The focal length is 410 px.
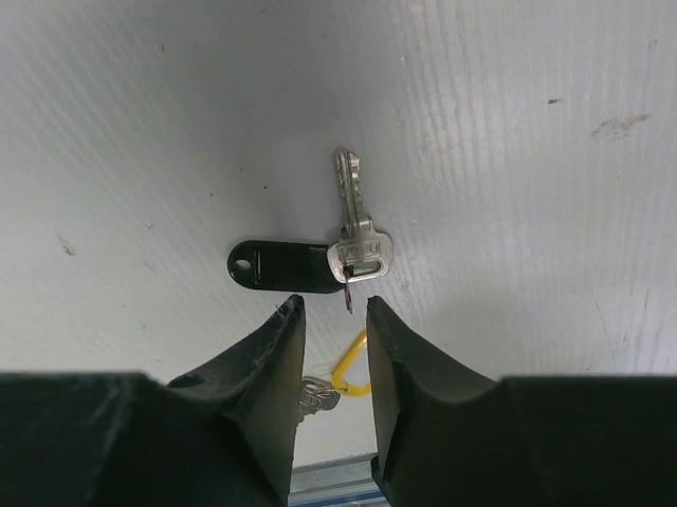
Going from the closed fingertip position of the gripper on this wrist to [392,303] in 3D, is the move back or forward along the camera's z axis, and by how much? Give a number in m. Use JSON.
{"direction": "forward", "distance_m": 0.026}

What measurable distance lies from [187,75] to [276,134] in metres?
0.031

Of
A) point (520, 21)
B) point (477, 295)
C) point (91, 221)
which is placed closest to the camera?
point (520, 21)

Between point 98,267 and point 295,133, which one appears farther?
point 98,267

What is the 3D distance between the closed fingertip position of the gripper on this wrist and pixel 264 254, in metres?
0.034

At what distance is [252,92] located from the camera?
0.405 feet

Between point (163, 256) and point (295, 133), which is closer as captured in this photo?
point (295, 133)

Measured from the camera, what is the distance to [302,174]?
0.458 feet

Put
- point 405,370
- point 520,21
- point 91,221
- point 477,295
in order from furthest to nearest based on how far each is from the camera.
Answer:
1. point 477,295
2. point 91,221
3. point 520,21
4. point 405,370

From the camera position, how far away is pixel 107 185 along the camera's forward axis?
0.141 metres

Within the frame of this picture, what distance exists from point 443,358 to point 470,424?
0.047m

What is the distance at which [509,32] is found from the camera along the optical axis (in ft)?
0.375

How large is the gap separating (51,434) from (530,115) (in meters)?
0.140

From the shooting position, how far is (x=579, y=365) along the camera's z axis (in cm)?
20.2

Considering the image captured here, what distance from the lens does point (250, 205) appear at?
14.6cm

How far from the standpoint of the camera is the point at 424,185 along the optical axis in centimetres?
14.2

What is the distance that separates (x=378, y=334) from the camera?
107 millimetres

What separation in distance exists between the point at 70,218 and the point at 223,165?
6.3cm

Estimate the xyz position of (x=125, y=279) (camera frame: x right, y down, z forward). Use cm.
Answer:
(-8.7, 0.9, 16.6)

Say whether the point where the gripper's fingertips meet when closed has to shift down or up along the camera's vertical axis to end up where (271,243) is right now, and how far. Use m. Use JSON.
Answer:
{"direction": "up", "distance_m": 0.023}

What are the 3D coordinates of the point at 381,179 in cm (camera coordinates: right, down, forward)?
(1.4, -2.6, 14.1)

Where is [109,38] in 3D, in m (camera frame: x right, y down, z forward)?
(-0.065, -0.061, 0.114)

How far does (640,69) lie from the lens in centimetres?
12.1

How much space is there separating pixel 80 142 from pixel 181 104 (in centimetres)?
3.7

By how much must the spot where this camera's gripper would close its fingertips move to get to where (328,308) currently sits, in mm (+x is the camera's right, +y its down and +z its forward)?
(-4, 5, 27)

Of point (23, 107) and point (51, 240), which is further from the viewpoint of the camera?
point (51, 240)

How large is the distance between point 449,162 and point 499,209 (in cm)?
2.8
